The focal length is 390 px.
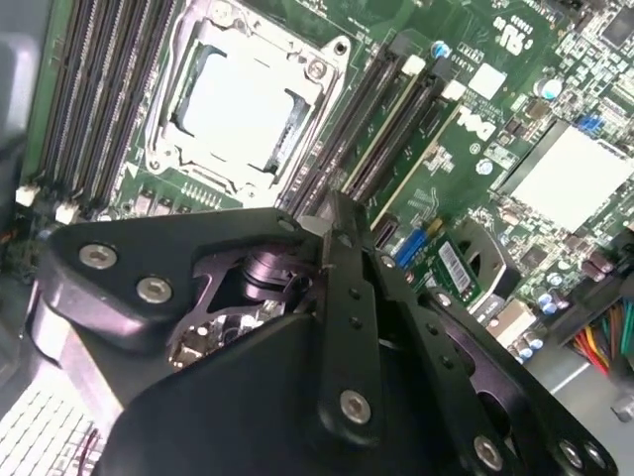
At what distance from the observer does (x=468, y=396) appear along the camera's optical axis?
0.259 ft

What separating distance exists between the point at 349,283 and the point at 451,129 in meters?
0.125

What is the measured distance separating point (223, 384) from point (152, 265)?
0.092 feet

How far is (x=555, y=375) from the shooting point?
24.2cm

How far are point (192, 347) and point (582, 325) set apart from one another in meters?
0.232

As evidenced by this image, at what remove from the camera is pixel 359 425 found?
0.203ft

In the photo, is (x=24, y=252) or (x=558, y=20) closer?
(x=558, y=20)

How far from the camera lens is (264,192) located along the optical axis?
0.207m

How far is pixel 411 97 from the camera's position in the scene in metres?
0.180

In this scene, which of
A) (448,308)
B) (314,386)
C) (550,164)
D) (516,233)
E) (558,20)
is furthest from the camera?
(516,233)

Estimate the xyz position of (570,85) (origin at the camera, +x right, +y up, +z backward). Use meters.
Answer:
(0.118, 0.069, -0.181)

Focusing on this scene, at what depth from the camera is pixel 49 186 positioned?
0.659 ft

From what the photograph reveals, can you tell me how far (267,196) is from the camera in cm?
20.9

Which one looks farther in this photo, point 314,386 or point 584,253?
point 584,253

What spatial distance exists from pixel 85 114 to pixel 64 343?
15.7cm

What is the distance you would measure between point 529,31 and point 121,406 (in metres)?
0.202

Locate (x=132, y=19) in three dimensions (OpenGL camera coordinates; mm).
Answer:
(-80, 94, -170)

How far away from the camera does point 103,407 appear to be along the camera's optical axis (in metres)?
0.064

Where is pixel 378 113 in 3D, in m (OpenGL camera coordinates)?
(0.030, 0.058, -0.187)

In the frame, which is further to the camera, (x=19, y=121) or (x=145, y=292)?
(x=19, y=121)

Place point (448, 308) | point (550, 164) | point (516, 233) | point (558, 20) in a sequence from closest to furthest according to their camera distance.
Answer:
point (448, 308)
point (558, 20)
point (550, 164)
point (516, 233)

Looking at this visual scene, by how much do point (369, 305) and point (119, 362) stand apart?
5.5cm

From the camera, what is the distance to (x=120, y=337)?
68 mm
